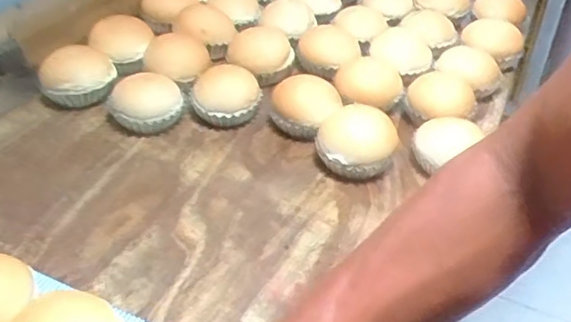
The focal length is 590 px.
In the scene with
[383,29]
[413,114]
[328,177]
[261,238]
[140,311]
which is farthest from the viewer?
[383,29]

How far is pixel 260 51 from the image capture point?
891 millimetres

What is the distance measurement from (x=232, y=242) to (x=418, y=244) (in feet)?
1.038

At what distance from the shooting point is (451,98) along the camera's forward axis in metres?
0.819

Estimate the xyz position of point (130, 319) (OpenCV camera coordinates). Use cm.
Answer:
(-13.9, 14.3, 53.6)

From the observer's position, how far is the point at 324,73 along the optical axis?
846mm

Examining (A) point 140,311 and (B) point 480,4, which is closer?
(A) point 140,311

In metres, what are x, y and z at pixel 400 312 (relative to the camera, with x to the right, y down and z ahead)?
(0.066, 0.087, 0.344)

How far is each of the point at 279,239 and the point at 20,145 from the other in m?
0.351

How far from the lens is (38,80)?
798 millimetres

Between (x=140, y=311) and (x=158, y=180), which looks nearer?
(x=140, y=311)

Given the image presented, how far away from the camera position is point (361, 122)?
0.733m

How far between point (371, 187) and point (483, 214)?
37.8cm

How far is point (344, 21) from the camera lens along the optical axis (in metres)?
0.919

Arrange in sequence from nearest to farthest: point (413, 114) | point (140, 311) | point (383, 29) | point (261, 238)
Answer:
point (140, 311) < point (261, 238) < point (413, 114) < point (383, 29)

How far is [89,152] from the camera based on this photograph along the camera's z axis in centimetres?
73.0

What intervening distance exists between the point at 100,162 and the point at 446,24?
58.0 centimetres

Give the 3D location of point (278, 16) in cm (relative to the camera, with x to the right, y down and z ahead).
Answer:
(-1.0, -21.7, 89.1)

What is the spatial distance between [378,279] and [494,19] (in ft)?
2.398

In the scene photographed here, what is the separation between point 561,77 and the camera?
30.1cm

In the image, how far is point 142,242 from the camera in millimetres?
623

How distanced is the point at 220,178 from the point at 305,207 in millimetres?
110

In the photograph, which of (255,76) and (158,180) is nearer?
(158,180)
